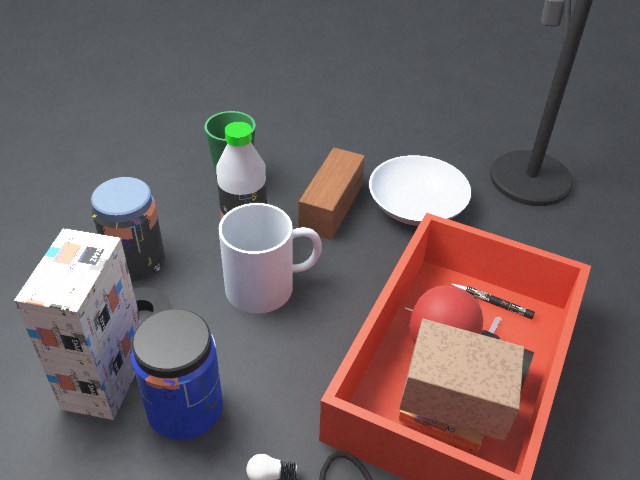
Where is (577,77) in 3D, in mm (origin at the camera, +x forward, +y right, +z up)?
(1242, 455, 287)

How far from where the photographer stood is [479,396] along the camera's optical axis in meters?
0.65

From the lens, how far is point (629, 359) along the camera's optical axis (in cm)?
80.6

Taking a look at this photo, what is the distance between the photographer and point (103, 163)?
1.04 meters

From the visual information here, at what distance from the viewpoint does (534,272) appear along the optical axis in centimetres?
83.7

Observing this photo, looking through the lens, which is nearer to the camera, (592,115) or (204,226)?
(204,226)

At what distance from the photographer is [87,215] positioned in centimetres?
95.7

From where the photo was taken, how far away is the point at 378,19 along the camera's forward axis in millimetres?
1378

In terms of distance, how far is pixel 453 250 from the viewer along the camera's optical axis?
2.863 ft

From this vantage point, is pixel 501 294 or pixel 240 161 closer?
pixel 240 161

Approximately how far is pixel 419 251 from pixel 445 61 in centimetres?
54.6

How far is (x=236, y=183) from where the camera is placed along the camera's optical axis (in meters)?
0.82

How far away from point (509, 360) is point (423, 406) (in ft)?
0.31

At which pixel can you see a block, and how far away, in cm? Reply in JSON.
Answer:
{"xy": [331, 192], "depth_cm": 92.0}

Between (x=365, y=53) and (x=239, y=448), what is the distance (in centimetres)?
81.0

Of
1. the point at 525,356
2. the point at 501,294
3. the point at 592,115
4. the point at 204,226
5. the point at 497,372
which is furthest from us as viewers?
the point at 592,115

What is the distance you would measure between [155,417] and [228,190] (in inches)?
10.86

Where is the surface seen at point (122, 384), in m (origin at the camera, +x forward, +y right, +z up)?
(0.742, -0.208, -0.152)
